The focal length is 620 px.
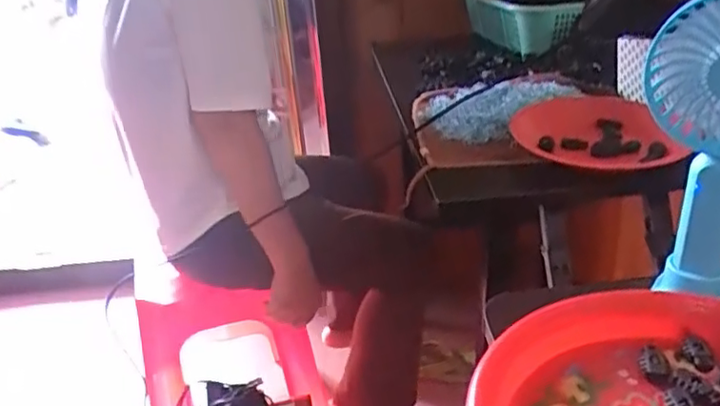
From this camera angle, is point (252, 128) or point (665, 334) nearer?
point (665, 334)

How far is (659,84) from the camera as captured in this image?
40.2 centimetres

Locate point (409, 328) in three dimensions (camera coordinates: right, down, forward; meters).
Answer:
(0.096, 0.245, 1.211)

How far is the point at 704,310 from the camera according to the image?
413 mm

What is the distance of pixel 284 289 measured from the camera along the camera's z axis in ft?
3.277

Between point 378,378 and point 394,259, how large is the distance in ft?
0.815

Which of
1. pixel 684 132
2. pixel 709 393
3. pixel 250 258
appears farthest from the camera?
pixel 250 258

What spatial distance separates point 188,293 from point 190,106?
1.210ft

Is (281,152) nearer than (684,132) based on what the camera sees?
No

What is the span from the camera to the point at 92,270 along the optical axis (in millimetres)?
1964

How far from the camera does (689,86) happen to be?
394 mm

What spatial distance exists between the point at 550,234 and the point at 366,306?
1.776 ft

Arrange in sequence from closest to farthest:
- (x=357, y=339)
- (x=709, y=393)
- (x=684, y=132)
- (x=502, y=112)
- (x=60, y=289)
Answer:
(x=709, y=393) → (x=684, y=132) → (x=502, y=112) → (x=357, y=339) → (x=60, y=289)

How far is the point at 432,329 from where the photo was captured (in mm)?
1504

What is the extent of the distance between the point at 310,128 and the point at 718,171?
2.487 m

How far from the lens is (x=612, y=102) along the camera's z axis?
0.757 m

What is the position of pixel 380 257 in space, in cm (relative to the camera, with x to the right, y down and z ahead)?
(3.9, 10.5, 118.9)

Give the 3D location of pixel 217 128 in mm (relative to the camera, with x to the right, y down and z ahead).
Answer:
(-195, -103, 850)

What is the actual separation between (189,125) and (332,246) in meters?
0.352

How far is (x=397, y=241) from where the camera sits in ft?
3.808

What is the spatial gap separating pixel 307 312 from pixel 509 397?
690mm

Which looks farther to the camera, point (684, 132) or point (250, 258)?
point (250, 258)

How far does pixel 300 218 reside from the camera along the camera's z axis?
3.487 feet
